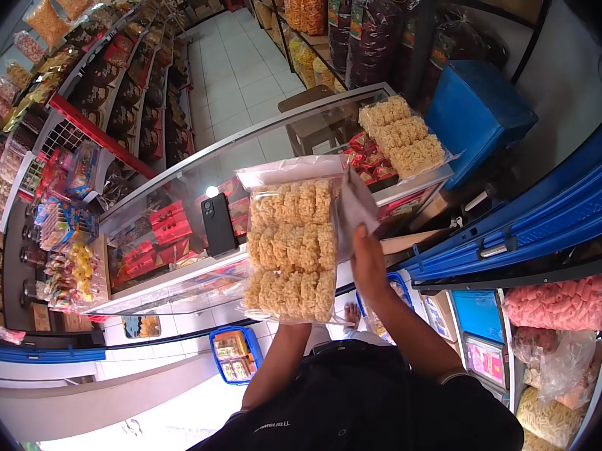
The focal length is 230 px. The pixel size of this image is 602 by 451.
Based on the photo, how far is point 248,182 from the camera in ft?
1.282

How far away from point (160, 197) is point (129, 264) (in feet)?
2.194

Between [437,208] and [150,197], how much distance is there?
4.555 ft

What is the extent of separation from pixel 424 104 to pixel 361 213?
0.779 m

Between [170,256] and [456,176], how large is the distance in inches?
35.31

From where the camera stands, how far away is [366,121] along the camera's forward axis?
52.4cm

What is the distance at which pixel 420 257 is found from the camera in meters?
0.935

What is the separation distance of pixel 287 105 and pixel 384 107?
0.503 metres

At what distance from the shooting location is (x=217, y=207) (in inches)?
22.78

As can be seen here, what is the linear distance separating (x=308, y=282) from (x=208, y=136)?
234.3cm

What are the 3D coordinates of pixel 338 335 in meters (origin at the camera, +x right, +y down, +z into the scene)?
(0.255, 0.738, 1.417)

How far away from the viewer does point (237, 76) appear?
8.038ft

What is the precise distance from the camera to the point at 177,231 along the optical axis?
62.5cm

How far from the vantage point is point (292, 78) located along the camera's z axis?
2231mm

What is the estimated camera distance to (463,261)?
714 mm

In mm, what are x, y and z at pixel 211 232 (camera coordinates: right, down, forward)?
(-231, 19, 564)

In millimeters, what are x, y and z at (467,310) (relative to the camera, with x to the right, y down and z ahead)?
(729, 371, 762)

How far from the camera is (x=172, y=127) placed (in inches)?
75.64
